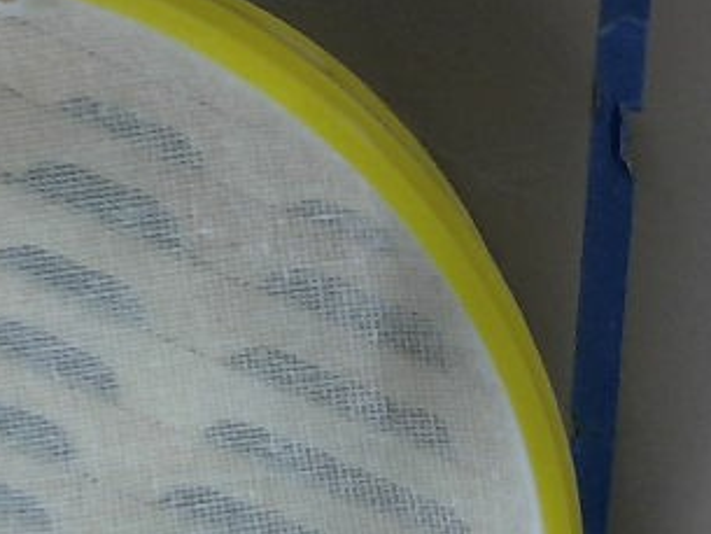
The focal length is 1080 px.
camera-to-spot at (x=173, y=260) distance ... 203 millimeters.
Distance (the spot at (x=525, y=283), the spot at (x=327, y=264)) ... 49 millimeters.
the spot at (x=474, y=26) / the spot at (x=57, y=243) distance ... 92 millimeters.
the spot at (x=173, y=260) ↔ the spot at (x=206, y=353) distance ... 19 millimeters.
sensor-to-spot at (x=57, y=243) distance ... 204 millimeters.
